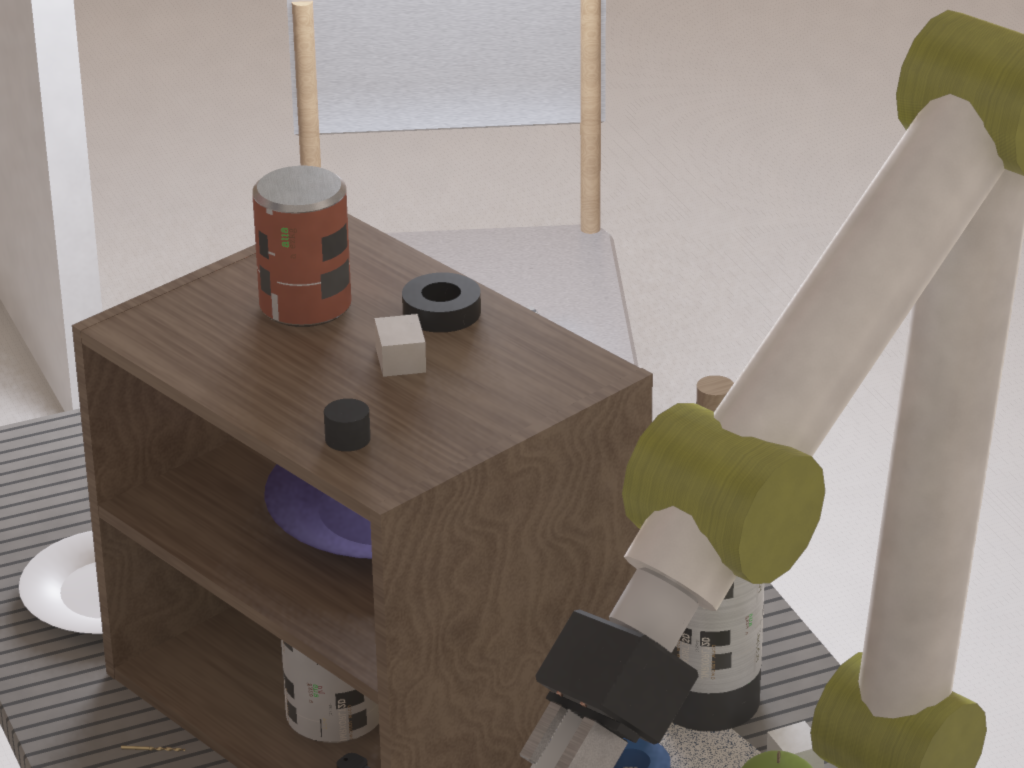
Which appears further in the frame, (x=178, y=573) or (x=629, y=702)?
(x=178, y=573)

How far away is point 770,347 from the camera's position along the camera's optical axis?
207.4 cm

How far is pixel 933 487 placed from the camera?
2.249 meters

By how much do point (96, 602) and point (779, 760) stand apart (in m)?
0.659

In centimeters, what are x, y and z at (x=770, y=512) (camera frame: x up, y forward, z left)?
(-8.3, 202.5, -16.6)

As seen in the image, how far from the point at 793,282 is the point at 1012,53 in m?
3.020

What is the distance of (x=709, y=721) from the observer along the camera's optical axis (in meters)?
2.604

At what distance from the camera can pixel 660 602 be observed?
2.033 meters

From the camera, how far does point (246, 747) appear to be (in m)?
2.580

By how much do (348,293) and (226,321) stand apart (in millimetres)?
100

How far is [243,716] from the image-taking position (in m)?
2.616

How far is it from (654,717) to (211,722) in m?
0.693

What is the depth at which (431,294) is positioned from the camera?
2.523 m

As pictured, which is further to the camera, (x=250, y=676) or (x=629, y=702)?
(x=250, y=676)

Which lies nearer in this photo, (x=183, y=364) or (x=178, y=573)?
(x=183, y=364)

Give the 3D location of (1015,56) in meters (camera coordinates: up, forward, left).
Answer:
(0.219, 2.105, -0.337)

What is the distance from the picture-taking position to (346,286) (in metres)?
2.502
